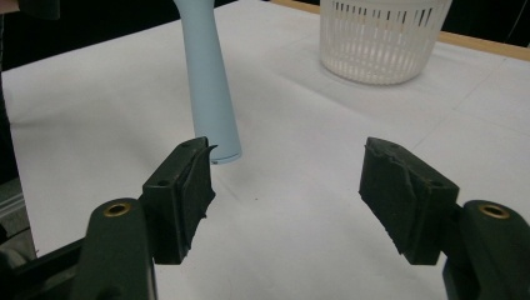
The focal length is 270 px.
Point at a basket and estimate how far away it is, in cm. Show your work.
Pixel: (380, 38)
Edges: (320, 42), (434, 42)
Size in the image = 434 − 320 = 114 px
True size ≈ 11.9 cm
Depth = focal length × true size ÷ size in the image = 270 × 11.9 ÷ 114 = 28.2 cm
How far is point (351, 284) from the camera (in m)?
0.153
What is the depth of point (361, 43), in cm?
27.4
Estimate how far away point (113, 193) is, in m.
0.217
